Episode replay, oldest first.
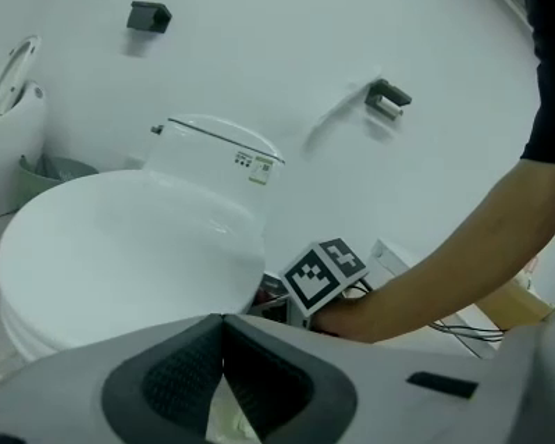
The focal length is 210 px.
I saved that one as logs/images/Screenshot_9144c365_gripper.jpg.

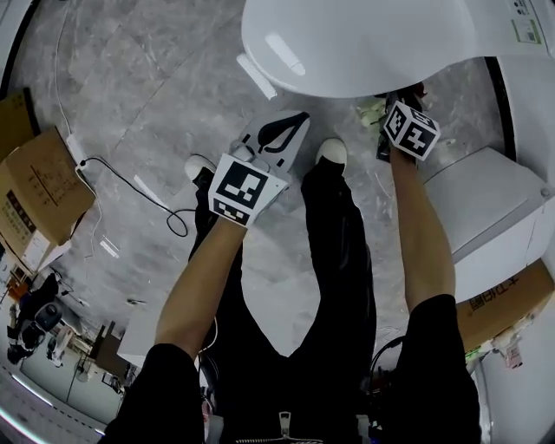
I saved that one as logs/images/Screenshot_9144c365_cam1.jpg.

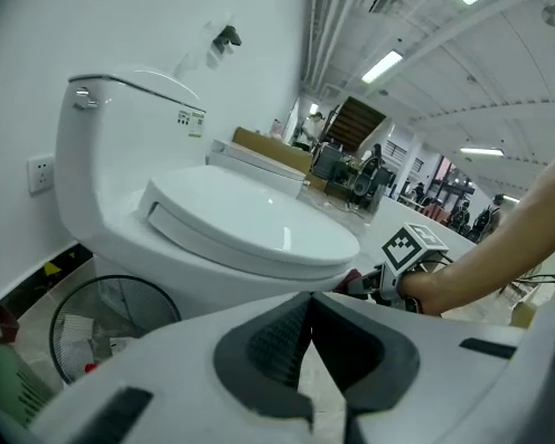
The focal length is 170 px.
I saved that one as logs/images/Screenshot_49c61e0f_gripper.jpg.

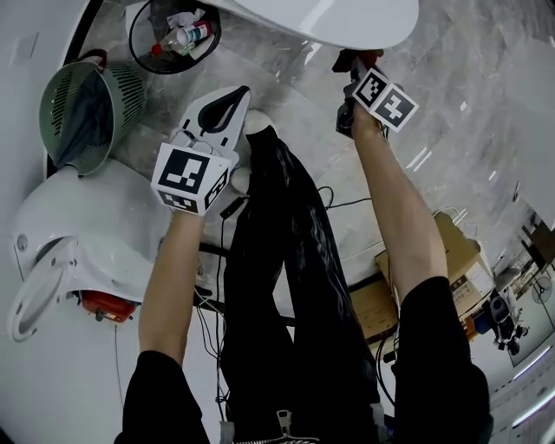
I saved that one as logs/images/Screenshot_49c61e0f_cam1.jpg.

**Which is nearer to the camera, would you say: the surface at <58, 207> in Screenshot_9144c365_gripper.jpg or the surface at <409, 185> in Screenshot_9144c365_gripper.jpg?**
The surface at <58, 207> in Screenshot_9144c365_gripper.jpg sits closer.

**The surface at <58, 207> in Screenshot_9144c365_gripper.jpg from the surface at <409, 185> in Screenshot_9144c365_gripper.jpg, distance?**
My estimate is 128.3 cm.

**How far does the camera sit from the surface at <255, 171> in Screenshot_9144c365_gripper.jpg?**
The depth is 58.6 cm.

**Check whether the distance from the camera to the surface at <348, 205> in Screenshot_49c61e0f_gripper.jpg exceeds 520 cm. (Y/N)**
N.

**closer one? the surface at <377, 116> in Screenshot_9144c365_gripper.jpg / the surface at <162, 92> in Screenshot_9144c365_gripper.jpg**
The surface at <162, 92> in Screenshot_9144c365_gripper.jpg is closer to the camera.

